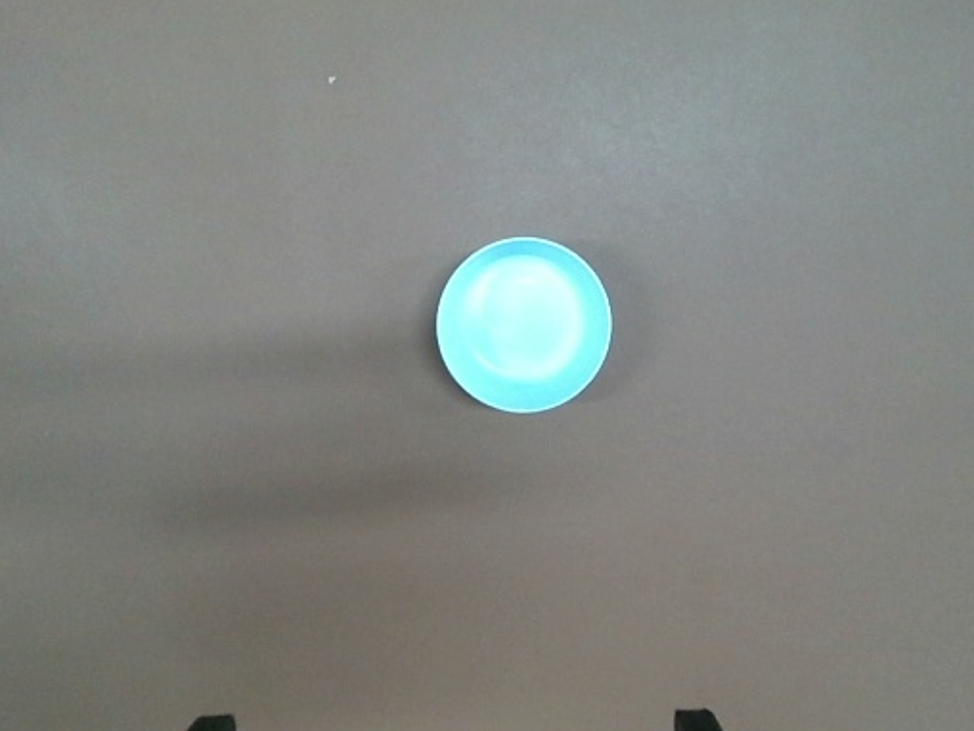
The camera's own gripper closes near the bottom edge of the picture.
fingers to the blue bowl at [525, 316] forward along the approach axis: 0.401 meters
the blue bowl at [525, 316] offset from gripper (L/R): right: 0.029 meters
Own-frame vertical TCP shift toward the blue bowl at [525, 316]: up
